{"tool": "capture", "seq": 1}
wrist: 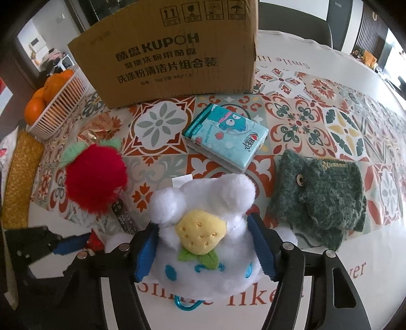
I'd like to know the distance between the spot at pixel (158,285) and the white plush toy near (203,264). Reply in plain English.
Around 8.5cm, point to point.
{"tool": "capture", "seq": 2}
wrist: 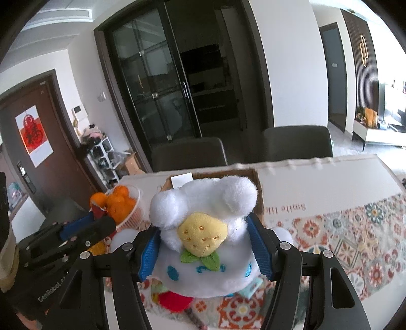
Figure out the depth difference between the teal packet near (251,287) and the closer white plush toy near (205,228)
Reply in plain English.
17.0cm more distance.
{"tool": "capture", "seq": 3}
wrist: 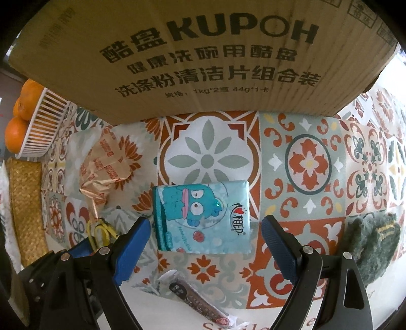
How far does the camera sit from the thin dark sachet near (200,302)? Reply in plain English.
That's 10.7cm.
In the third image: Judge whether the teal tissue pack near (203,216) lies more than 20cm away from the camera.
no
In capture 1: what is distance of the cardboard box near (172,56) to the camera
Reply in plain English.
Approximately 13.7cm.
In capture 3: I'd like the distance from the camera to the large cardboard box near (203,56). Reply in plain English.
I'd estimate 6.2cm.
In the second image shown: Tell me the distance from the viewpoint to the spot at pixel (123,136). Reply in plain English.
It's about 163.5cm away.
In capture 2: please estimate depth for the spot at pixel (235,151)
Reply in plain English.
About 212.5cm from the camera.
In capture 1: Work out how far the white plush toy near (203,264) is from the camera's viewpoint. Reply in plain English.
Looks like 8.1cm.
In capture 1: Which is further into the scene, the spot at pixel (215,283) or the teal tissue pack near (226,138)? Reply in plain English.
The teal tissue pack near (226,138), I'd say.
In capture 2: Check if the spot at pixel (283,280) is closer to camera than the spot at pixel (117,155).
yes
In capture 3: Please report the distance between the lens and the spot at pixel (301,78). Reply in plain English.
It's 6.8cm away.
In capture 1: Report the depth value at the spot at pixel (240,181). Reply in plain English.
The depth is 8.0cm.
